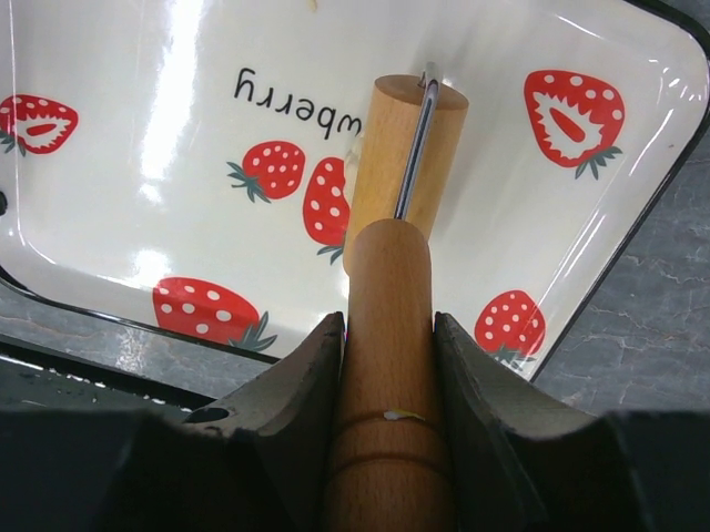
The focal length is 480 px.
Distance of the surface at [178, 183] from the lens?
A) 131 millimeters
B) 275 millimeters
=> B
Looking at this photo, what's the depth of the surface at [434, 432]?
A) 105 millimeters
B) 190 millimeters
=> A
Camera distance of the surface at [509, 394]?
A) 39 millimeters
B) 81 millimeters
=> B
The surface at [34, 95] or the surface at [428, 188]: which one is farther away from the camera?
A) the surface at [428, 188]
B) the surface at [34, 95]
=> B
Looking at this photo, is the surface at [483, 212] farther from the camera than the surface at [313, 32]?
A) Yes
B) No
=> A
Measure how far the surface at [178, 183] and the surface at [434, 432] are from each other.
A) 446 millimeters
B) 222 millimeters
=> B
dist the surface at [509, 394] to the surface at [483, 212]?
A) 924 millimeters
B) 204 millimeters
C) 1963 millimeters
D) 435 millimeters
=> B
